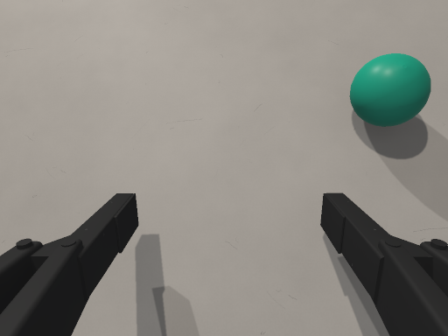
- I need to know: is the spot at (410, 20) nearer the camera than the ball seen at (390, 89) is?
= No
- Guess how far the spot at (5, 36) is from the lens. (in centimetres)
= 24.3
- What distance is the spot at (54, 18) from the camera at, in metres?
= 0.245
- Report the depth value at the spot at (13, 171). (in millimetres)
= 193
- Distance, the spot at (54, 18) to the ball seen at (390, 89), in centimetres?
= 26.0
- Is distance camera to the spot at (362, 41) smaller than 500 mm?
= Yes
